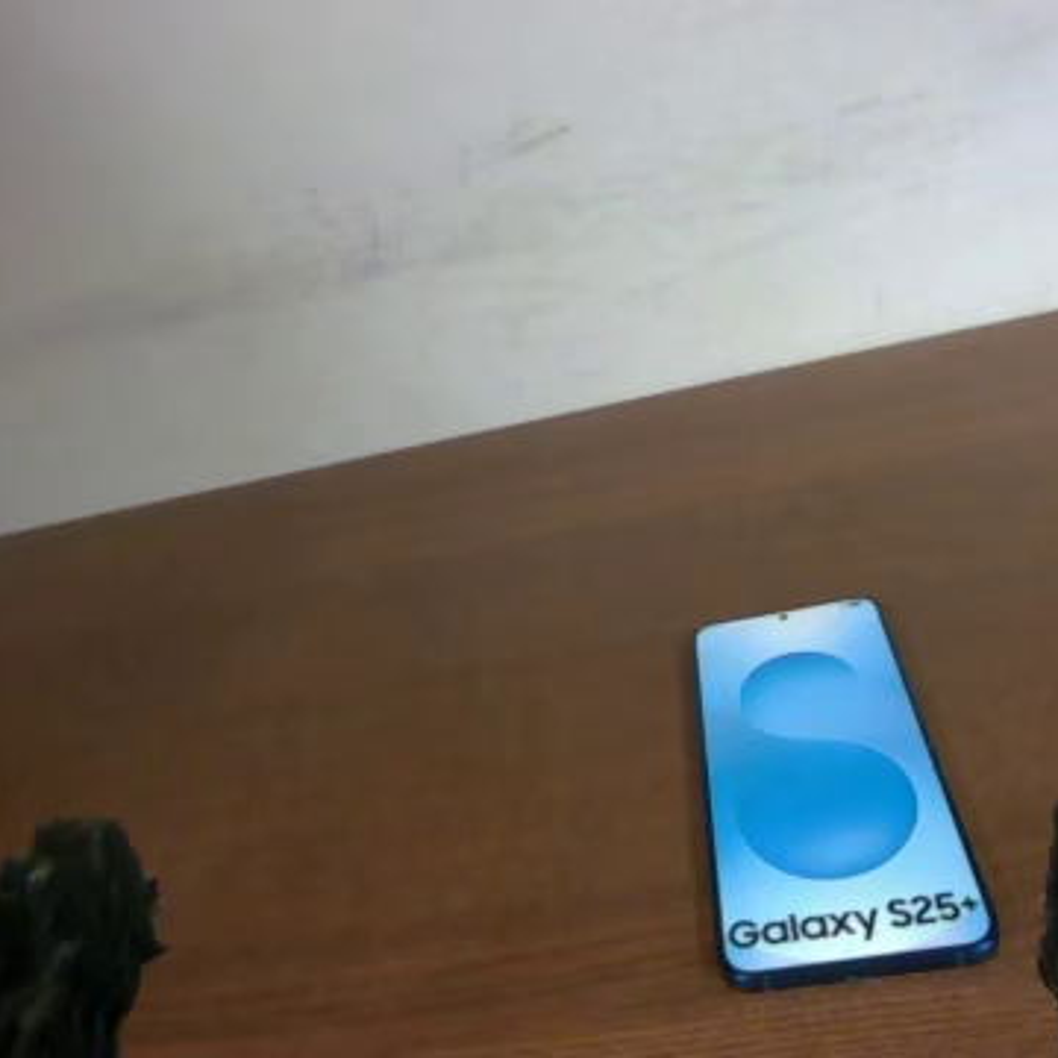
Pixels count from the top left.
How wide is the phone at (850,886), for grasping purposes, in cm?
Probably around 7.4 cm.

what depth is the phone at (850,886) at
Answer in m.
That's 0.277 m.

